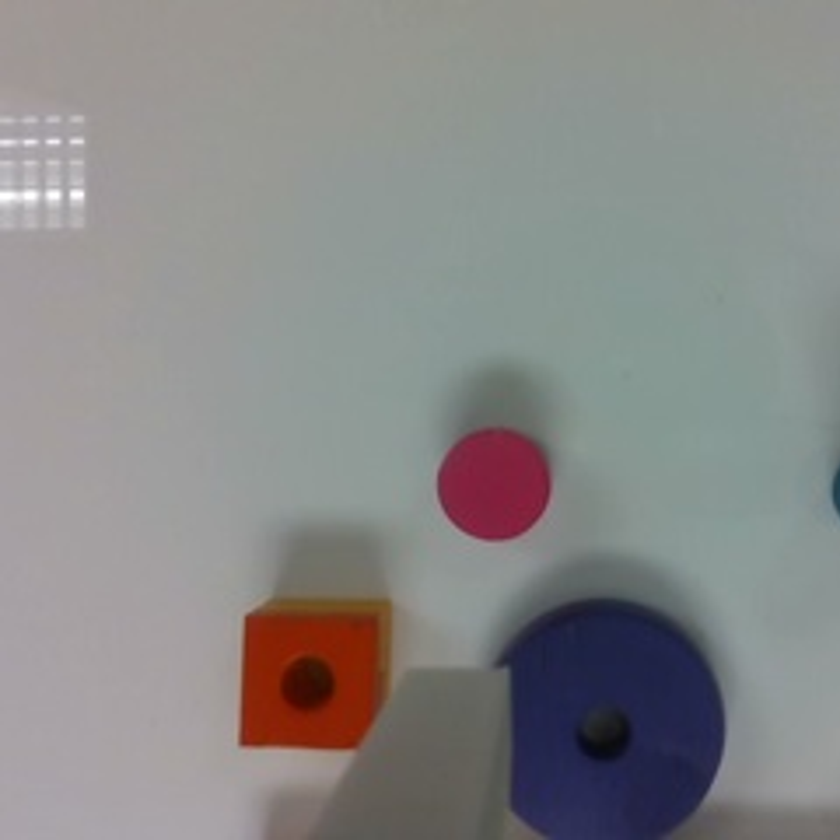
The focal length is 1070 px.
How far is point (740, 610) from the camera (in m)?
0.36
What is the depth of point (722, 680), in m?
0.36
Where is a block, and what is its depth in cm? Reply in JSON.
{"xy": [316, 663], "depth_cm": 34.7}
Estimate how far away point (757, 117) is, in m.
0.35
